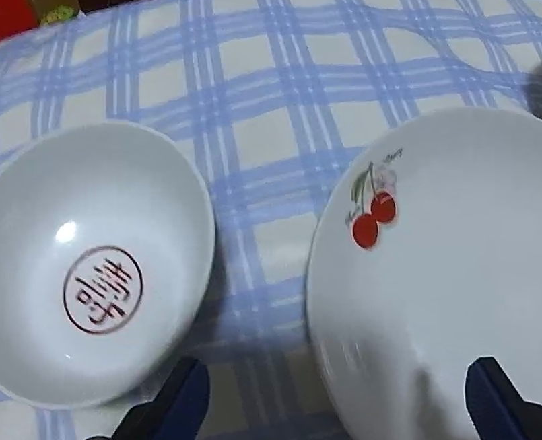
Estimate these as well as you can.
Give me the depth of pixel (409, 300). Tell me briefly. 0.167 m or so.
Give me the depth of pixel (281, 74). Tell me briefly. 0.216 m or so.
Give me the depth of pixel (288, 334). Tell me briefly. 0.164 m or so.
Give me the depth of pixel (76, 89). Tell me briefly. 0.229 m or so.
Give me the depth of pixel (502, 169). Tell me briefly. 0.185 m or so.
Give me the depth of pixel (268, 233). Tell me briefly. 0.183 m or so.
